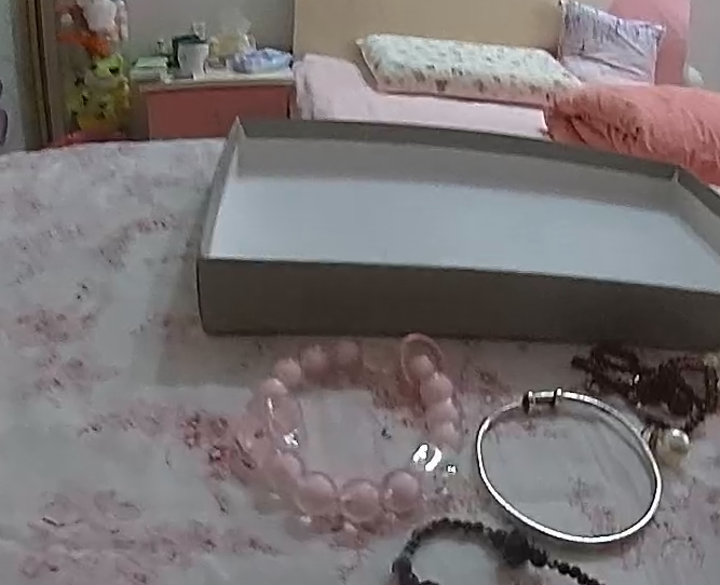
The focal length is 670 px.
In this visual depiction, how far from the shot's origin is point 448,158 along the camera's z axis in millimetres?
448

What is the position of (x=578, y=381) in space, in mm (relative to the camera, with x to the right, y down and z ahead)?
(90, 34, 263)

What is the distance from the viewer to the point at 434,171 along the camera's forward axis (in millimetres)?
443

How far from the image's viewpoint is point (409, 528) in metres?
0.189

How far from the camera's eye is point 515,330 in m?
0.279

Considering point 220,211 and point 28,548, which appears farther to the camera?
point 220,211

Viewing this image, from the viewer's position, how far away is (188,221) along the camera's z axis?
1.196 ft

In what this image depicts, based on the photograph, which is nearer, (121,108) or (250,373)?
(250,373)

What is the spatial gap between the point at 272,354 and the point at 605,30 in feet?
7.653

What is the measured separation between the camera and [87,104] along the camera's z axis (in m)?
2.013

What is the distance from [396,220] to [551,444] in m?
0.184

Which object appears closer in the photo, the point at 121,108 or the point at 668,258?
the point at 668,258

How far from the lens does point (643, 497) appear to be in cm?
20.8

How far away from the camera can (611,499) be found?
0.677 feet

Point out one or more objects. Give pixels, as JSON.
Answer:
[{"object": "chunky pink bead bracelet", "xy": [338, 443]}]

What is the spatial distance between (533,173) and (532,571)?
0.330 m

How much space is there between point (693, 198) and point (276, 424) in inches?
14.76

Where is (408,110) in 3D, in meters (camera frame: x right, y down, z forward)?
(0.130, -0.492, 1.733)
